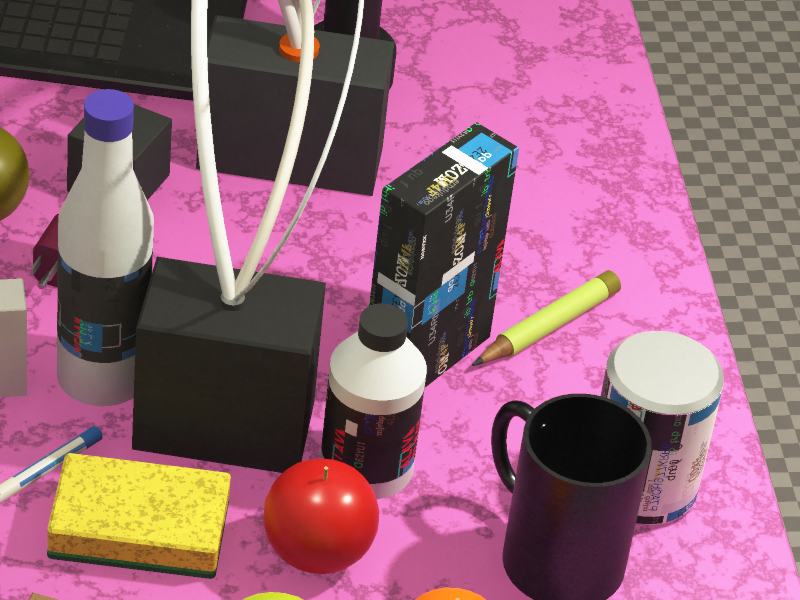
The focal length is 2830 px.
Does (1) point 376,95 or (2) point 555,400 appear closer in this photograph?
(2) point 555,400

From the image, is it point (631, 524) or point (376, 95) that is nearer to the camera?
point (631, 524)

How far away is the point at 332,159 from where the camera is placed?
201.3 centimetres

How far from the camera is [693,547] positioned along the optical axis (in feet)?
5.946

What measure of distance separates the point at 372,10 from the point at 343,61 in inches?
3.87

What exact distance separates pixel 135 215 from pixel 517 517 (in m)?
0.302

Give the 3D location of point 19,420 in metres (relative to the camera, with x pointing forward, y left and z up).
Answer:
(1.841, 0.247, -0.078)

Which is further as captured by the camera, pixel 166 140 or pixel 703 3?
pixel 703 3

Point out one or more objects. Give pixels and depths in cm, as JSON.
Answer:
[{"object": "mug", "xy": [563, 514], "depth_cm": 170.9}, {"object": "can", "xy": [669, 412], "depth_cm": 174.8}]

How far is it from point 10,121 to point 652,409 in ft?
1.879

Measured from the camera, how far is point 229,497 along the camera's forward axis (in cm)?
180.8

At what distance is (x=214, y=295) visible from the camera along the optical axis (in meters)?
1.779

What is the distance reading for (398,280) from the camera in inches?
71.48

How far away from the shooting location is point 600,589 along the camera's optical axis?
1760 millimetres

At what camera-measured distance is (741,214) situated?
11.020 feet

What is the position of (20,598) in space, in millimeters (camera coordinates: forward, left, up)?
(1732, 232, -183)

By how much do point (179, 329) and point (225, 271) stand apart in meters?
0.047

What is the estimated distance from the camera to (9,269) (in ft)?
6.378
